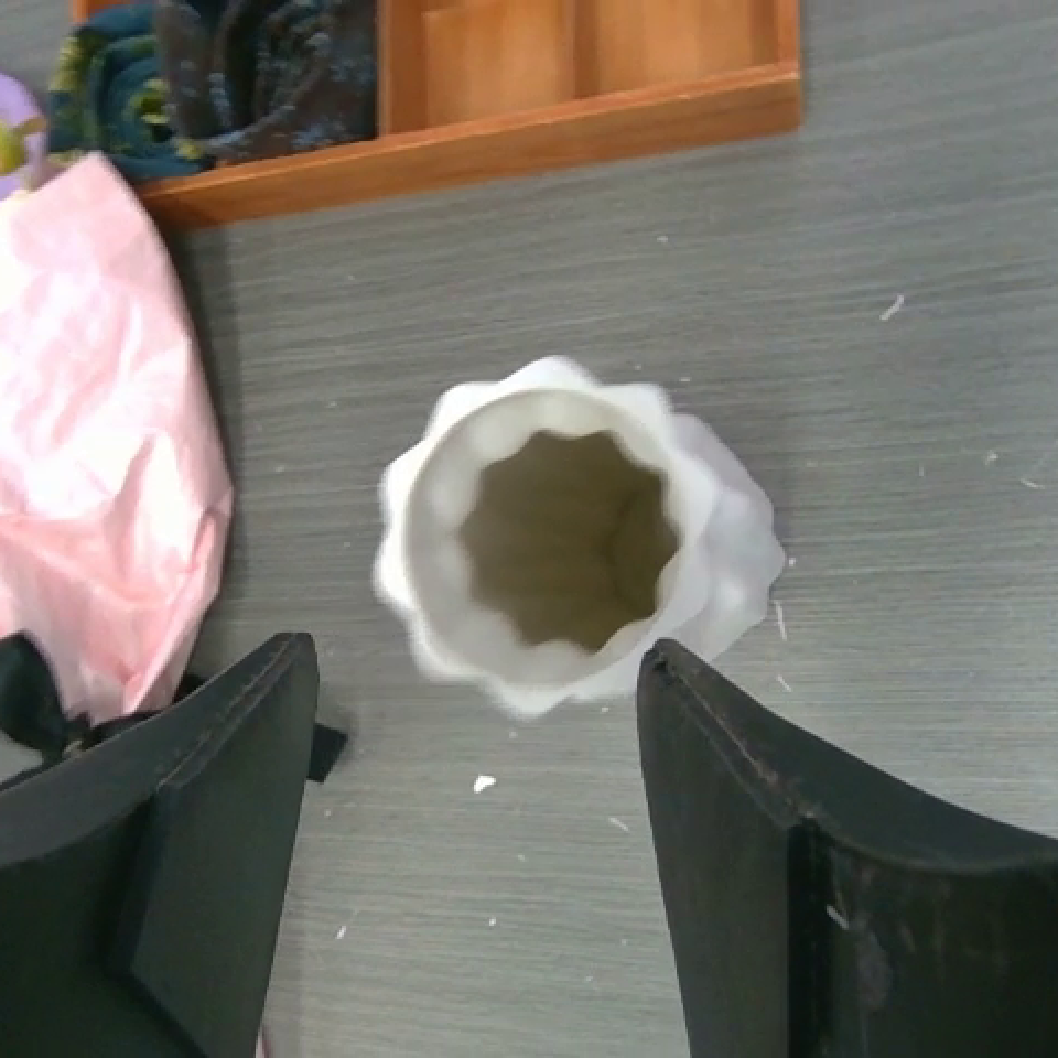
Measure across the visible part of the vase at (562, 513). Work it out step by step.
Physical span ≈ 6.9 cm
Edge pixels: (519, 371), (619, 695)
Apparent span = √((619 − 519)² + (695 − 371)²) = 339 px
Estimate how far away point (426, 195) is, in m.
0.462
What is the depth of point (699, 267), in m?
0.419
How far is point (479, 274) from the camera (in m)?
0.452
